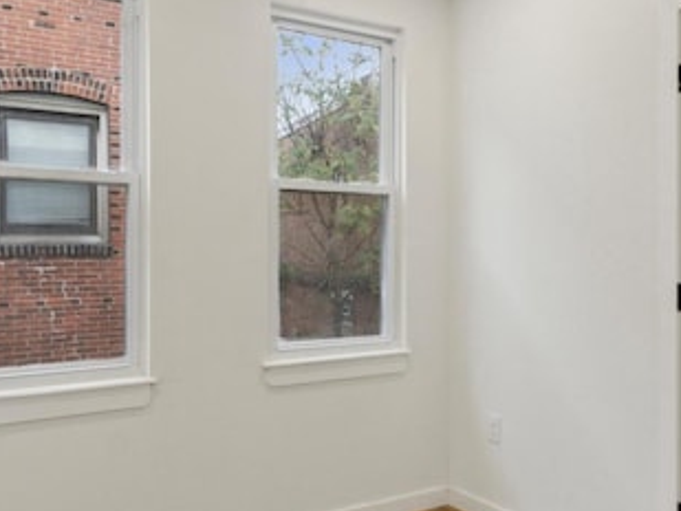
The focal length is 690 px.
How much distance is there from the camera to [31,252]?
106 inches

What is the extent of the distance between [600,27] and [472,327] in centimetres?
153

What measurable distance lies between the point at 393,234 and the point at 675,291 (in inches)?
57.7

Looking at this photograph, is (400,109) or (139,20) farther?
(400,109)

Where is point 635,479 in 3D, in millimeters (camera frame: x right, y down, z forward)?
(1134, 858, 2559)

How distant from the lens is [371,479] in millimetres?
3368

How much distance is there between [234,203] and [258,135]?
0.33 meters

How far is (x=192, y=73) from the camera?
9.59 feet

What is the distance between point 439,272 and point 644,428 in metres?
1.36

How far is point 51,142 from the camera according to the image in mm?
2759

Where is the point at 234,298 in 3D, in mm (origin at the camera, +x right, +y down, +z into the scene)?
(-447, 186, 3028)

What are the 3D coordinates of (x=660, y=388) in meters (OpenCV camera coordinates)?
(1.18, 0.49, 2.45)

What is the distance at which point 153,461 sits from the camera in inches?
112

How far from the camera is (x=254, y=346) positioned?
307 centimetres

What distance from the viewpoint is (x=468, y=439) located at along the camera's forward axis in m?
3.48

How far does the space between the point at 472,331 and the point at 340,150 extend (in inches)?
44.1

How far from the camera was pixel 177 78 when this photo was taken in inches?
114

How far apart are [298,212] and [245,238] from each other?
331mm

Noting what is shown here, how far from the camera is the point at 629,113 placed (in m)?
2.58

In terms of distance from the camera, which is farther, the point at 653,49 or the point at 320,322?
the point at 320,322

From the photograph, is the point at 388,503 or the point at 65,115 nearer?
the point at 65,115
